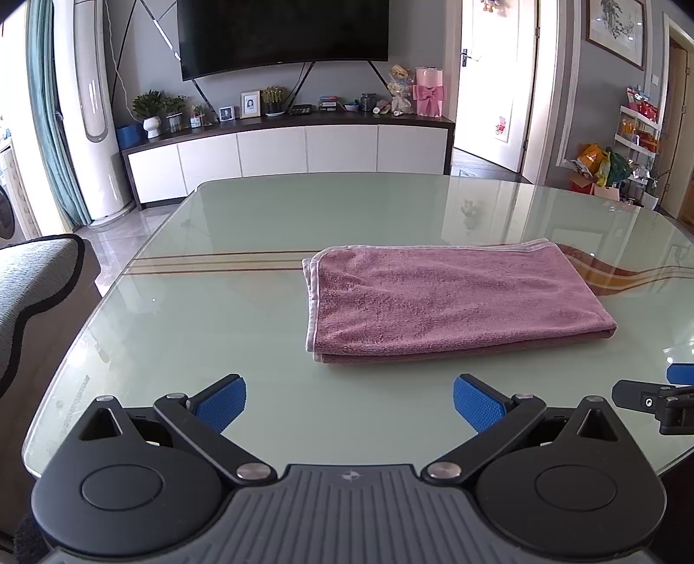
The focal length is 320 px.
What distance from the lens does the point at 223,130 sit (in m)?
1.517

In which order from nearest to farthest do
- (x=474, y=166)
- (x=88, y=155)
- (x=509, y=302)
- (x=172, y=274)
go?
(x=509, y=302) → (x=172, y=274) → (x=88, y=155) → (x=474, y=166)

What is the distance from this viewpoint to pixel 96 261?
2.397 feet

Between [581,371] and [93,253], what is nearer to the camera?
[581,371]

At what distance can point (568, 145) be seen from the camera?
1.787 m

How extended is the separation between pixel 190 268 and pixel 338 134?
1.413 metres

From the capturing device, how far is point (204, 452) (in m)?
0.063

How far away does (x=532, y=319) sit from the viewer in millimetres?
295

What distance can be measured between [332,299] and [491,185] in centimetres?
50.7

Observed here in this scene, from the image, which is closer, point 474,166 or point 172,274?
point 172,274

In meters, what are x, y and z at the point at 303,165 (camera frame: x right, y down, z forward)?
(-0.250, -0.741, 1.646)

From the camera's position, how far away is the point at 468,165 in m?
2.316

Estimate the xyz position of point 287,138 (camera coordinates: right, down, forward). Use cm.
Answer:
(-32.8, -86.4, 154.5)

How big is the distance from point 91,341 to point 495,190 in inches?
28.76

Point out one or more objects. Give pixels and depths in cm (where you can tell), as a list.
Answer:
- towel (451, 299): 31.7 cm
- glass table (243, 303)
- pink gift box (429, 92): 149.5 cm
- white cabinet (286, 152): 159.5 cm
- dark television (282, 34): 131.1 cm

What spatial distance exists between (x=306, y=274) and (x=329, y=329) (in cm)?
10.4

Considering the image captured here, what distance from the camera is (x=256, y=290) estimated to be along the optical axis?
0.356m

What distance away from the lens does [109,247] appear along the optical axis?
1.480 metres
